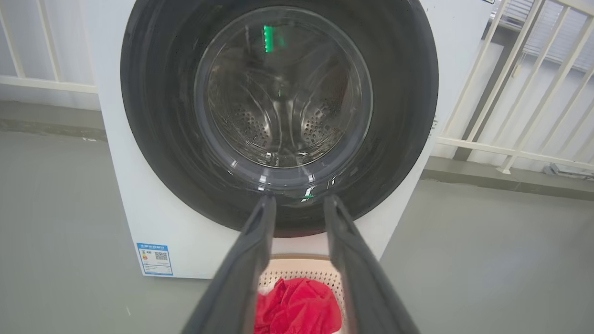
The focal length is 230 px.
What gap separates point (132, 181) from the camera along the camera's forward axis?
1.465ft

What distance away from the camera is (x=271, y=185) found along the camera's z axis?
483mm

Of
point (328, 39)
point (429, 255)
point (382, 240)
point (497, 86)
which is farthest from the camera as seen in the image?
point (497, 86)

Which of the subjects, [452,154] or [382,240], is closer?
[382,240]

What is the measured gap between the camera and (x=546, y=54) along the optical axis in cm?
128.7

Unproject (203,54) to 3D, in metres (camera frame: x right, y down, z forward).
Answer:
(-0.142, -0.173, 0.365)

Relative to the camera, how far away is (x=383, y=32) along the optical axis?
0.33 m

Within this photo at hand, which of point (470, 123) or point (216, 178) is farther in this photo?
point (470, 123)

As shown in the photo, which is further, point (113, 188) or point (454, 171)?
point (454, 171)

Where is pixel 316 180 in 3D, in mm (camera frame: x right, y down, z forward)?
(44, 29, 482)

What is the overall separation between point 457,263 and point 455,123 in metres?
1.09

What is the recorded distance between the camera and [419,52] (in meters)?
0.34

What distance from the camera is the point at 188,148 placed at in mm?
405

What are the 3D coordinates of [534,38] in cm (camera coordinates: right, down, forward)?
(135.8, -73.9, 126.5)

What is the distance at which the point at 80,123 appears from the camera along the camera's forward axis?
3.747ft

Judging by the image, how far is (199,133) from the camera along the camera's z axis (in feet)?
1.38

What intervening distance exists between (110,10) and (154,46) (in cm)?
8.3

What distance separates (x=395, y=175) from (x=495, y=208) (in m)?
1.27

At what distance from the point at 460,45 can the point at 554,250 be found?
123.6 centimetres

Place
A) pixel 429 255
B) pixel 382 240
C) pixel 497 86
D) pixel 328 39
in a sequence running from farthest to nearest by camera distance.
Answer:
1. pixel 497 86
2. pixel 429 255
3. pixel 382 240
4. pixel 328 39

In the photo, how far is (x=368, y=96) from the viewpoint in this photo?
396mm

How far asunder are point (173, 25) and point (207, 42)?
4.9 centimetres

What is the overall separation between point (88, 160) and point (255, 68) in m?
1.08
